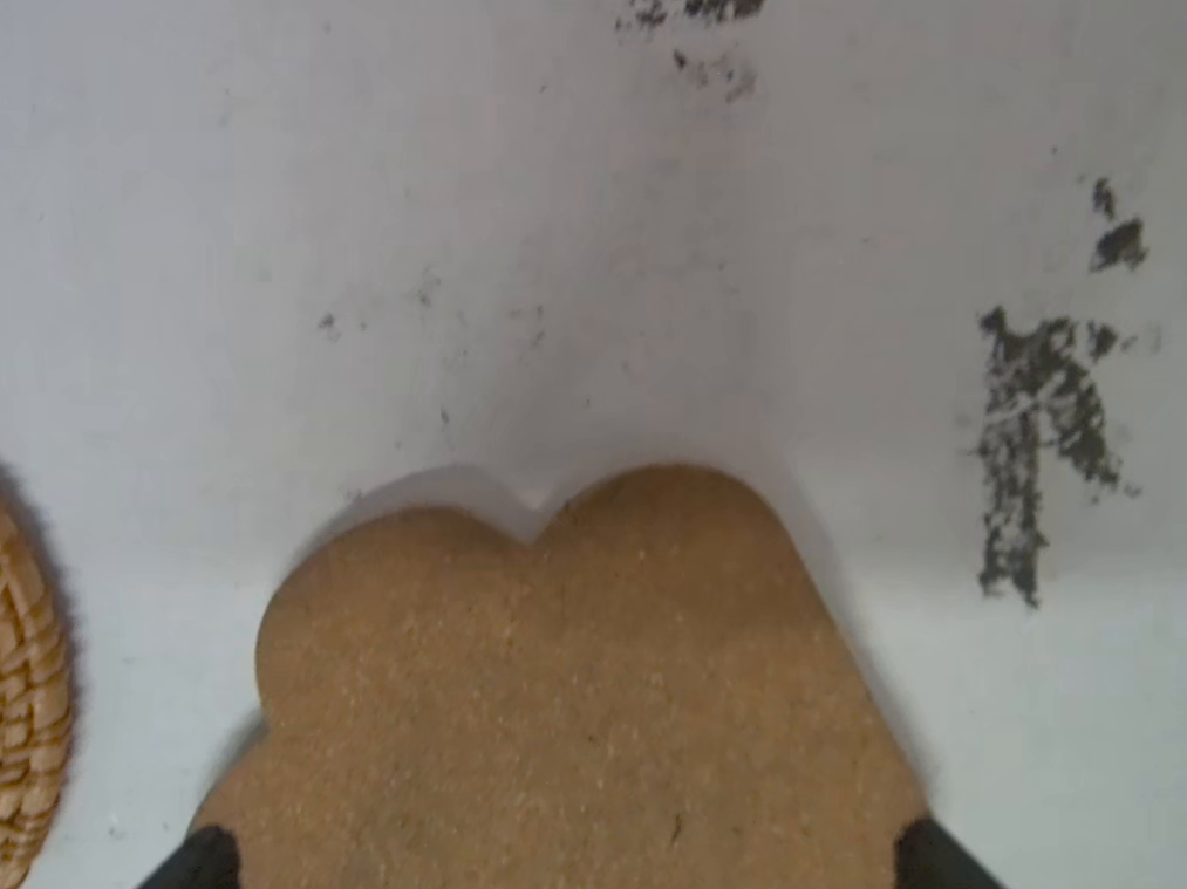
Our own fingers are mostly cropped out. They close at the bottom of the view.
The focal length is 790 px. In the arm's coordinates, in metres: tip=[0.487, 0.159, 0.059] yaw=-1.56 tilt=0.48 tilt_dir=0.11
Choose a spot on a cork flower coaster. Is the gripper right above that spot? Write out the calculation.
Cork flower coaster: at (545, 718)
Where the gripper would land: (581, 738)
Offset right in the image ≈ -0.007 m
Offset up in the image ≈ 0.003 m
Image right, in the arm's axes = (cos(yaw), sin(yaw)) = (cos(-1.56), sin(-1.56)) = (0.011, -1.000)
Image up, in the arm's axes = (-sin(yaw), cos(yaw)) = (1.000, 0.011)
Move = offset right * image right + offset up * image up = -0.007 * (0.011, -1.000) + 0.003 * (1.000, 0.011) = (0.003, 0.007) m
Goal = tip + move = (0.487, 0.159) + (0.003, 0.007) = (0.490, 0.166) m
Length of the move = sqrt(0.003^2 + 0.007^2) = 0.008 m
Lined up (within 0.02 m)? 0.008 < 0.02, so yes
